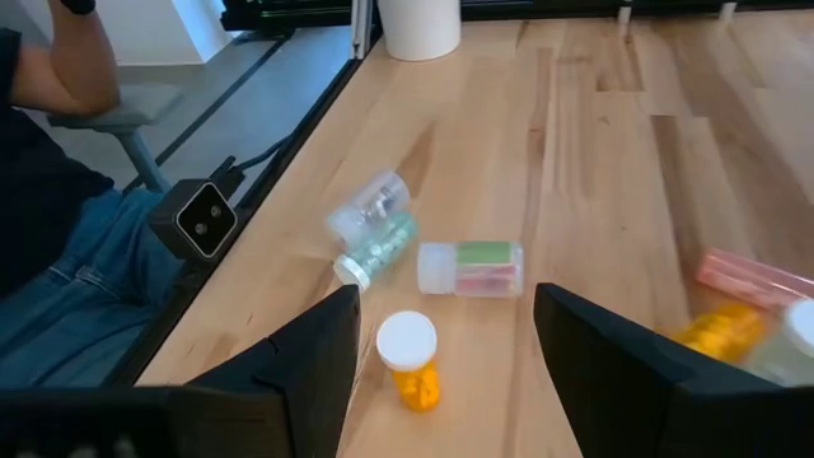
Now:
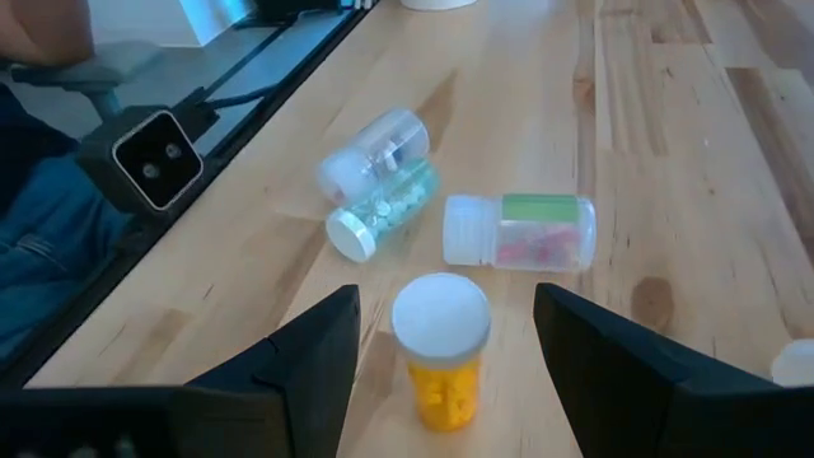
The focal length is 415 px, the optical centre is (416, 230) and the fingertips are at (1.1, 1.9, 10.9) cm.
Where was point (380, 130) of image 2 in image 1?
[371, 191]
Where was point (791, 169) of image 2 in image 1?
[684, 207]
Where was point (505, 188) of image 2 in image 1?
[467, 229]
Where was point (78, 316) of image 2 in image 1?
[158, 337]
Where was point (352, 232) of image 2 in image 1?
[352, 272]
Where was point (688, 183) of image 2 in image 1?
[607, 221]
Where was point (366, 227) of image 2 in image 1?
[362, 268]
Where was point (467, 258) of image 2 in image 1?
[436, 289]
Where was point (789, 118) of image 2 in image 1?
[691, 162]
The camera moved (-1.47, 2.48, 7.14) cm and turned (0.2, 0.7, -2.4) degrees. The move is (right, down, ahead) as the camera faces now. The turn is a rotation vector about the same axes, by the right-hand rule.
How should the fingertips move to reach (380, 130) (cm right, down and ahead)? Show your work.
Same point in image 1: (371, 191)
Lens distortion: small
Without the rotation = (371, 191) rotated by (-0.2, -0.7, 2.4) degrees = (368, 190)
Disparity in y = 190 - 130 = 60 px
Pixels from centre = 190 - 230 = -40 px
Depth = (focal length × move down - pixels from centre × move ahead) / disparity = (415 × 2.48 - (-40) × 7.14) / 60 = (1029.2 - (-285.6)) / 60 = 1314.8 / 60 = 21.9 cm
Right of the camera = (x - centre x) × depth / focal length = (380 - 416) × 21.9 / 415 = -1.9 cm
Down from the camera = (y - centre y) × depth / focal length = (130 - 230) × 21.9 / 415 = -5.3 cm
From the fingertips = (right, down, depth) - fingertips = (-1.9, -5.3, 21.9) - (1.1, 1.9, 10.9) = (-3.0, -7.2, 11.0) cm
Between the fingers? no
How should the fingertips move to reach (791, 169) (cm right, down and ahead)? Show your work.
Same point in image 1: (684, 207)
Lens distortion: small
Without the rotation = (684, 207) rotated by (-0.2, -0.7, 2.4) degrees = (678, 220)
Disparity in x = 678 - 791 = -113 px
Pixels from centre = 678 - 416 = 262 px
Depth = (focal length × move right - pixels from centre × move ahead) / disparity = (415 × (-1.47) - 262 × 7.14) / (-113) = (-610.05 - 1870.68) / (-113) = -2480.73 / (-113) = 22.0 cm
Right of the camera ≈ 20.2 cm
Down from the camera ≈ -3.2 cm
From the fingertips = (right, down, depth) - fingertips = (20.2, -3.2, 22.0) - (1.1, 1.9, 10.9) = (19.1, -5.1, 11.1) cm
Between the fingers? no
